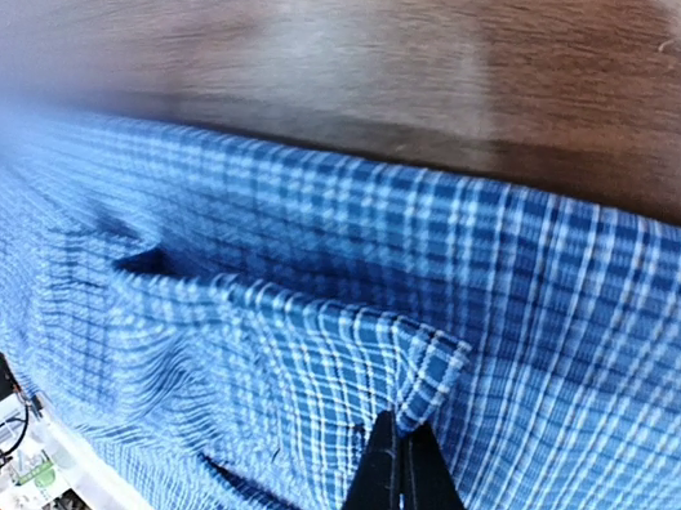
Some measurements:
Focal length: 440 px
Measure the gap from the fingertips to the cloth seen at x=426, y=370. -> Approx. 17 mm
